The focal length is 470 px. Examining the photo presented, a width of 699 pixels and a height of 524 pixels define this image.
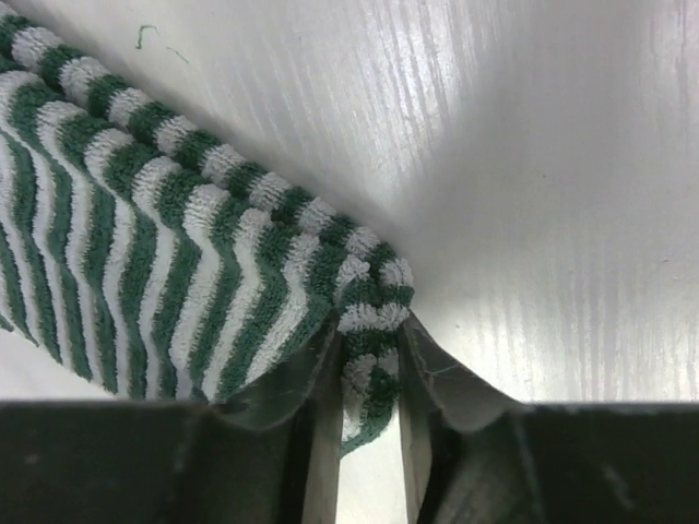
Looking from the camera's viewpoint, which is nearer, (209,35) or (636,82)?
(636,82)

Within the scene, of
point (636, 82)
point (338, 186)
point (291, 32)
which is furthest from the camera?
point (338, 186)

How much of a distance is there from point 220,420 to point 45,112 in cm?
14.0

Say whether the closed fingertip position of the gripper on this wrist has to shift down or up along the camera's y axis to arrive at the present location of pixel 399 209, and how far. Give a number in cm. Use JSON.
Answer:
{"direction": "up", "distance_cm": 3.2}

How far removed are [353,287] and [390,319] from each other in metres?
0.014

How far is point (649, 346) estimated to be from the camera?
0.127 meters

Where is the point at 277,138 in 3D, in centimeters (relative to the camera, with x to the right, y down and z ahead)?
(-2.0, -3.6, 13.7)

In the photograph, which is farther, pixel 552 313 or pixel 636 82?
pixel 552 313

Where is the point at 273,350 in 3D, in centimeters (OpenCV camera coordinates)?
(-2.6, 3.1, 16.6)

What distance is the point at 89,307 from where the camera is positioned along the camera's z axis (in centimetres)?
20.0

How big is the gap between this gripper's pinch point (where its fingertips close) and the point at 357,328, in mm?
21

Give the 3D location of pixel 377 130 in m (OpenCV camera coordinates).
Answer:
(0.008, -0.034, 0.123)

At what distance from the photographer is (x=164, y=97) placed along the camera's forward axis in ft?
0.479

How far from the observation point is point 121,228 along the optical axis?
166 millimetres

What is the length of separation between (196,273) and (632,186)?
0.435 ft

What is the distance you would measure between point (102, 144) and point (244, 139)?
0.040 meters

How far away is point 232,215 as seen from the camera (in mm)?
138

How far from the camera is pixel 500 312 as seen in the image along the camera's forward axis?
142 millimetres

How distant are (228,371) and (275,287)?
5.4 cm

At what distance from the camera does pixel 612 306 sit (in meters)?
0.125

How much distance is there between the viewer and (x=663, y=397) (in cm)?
13.5

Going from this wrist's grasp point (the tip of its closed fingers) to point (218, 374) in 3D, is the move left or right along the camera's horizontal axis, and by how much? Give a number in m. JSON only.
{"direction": "left", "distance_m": 0.057}

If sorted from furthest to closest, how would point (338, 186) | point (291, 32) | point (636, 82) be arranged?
point (338, 186) > point (291, 32) > point (636, 82)

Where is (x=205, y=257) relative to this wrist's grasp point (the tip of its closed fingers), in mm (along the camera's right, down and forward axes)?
(-52, -19, 5)

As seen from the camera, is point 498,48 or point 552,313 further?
point 552,313

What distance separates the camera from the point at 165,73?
0.140m

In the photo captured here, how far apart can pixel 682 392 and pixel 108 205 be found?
18.9cm
